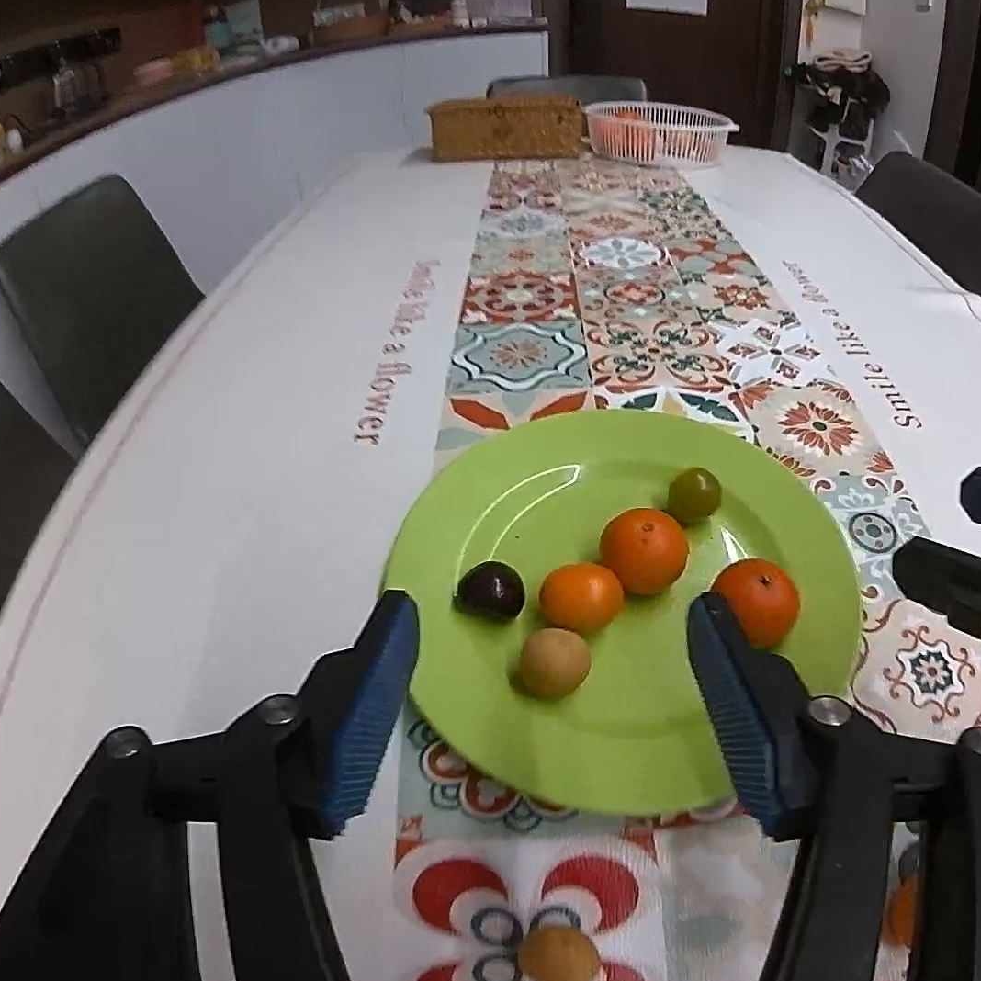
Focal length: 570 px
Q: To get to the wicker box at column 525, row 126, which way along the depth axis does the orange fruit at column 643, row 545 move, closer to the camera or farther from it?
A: farther
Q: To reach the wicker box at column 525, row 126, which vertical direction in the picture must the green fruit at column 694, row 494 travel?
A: up
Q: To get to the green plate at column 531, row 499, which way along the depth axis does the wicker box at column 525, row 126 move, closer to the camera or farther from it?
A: closer
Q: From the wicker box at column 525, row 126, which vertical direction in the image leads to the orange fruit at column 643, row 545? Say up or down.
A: down
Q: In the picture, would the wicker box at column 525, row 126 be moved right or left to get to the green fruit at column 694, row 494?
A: right
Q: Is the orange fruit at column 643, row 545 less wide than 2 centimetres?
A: No
